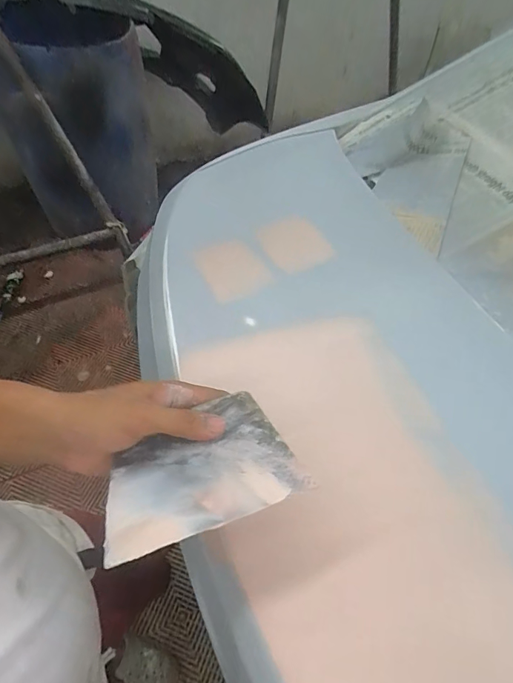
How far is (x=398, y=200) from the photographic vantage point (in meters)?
0.607

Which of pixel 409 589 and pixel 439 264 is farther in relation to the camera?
pixel 439 264

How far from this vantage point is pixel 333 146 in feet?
2.214

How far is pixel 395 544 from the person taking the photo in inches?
13.37

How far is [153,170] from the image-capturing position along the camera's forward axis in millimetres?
1832

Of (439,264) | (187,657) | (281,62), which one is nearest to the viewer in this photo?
(439,264)

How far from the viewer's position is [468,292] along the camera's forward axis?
487 mm

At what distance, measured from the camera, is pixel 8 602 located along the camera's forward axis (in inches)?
11.54

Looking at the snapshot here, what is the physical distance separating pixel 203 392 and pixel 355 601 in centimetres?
20.2

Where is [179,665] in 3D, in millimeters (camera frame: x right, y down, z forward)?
(-208, 869, 1115)

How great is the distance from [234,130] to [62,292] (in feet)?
3.793

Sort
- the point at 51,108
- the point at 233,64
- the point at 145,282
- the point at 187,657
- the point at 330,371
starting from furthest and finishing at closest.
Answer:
the point at 233,64
the point at 51,108
the point at 187,657
the point at 145,282
the point at 330,371

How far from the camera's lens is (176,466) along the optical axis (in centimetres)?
31.3

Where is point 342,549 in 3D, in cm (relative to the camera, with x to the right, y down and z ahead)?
(7.0, 16.8, 33.7)

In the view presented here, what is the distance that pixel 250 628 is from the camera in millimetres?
326

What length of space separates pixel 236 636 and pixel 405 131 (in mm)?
697

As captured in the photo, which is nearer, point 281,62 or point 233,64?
point 281,62

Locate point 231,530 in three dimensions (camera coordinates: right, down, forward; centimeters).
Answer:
(-2.1, 15.7, 34.7)

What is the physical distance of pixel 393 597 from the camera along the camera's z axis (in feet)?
1.063

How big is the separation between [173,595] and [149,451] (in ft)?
3.538

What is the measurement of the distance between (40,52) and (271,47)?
791 millimetres

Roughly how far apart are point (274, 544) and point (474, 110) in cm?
67.0

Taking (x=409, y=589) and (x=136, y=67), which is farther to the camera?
(x=136, y=67)
